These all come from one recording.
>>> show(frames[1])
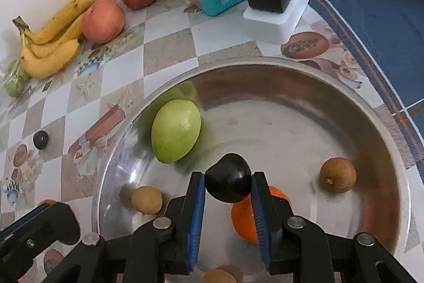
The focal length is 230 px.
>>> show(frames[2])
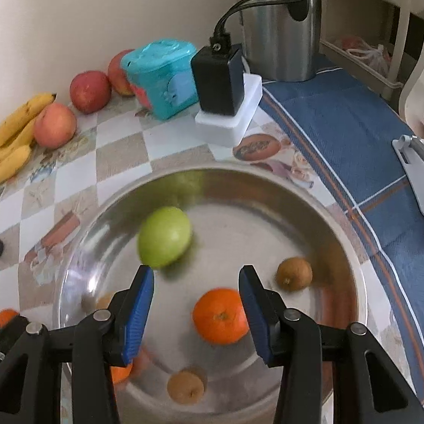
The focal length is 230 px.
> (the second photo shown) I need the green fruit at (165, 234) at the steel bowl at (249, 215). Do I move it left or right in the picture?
right
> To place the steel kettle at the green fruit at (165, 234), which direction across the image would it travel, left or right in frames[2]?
left
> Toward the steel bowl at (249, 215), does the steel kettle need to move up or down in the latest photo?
down
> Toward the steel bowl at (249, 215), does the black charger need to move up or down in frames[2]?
down
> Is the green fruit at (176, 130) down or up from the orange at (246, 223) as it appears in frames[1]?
up
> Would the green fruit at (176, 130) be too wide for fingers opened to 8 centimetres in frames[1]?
no
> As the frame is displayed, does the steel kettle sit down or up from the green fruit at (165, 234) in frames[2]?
up
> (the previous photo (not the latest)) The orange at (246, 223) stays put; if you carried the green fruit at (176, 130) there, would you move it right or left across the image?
right
